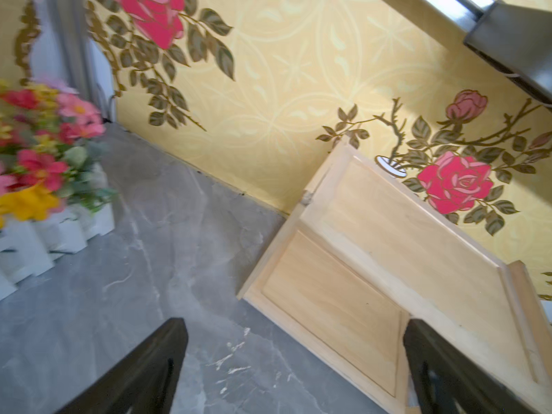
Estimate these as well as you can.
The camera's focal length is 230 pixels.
Need the closer of the shelf at (370,250) and pixel (139,210) to the camera.
A. pixel (139,210) B. the shelf at (370,250)
B. the shelf at (370,250)
Find the depth of pixel (375,54).
A. 0.297 meters B. 0.597 meters
A. 0.297 meters
Can you tell if pixel (215,223) is more than 0.68 meters away from the camera?
A. No B. Yes
A. No
quick check: pixel (254,37) or pixel (102,116) closer to cam?
A. pixel (102,116) B. pixel (254,37)
B. pixel (254,37)
Checking: how far is pixel (190,105) from my camera right now?
A. 0.415 meters B. 0.204 meters
A. 0.415 meters
Please compute the straight-line distance between pixel (139,210) and pixel (549,367).
A. 2.268 meters B. 0.553 meters C. 1.120 meters D. 4.596 meters
B. 0.553 meters
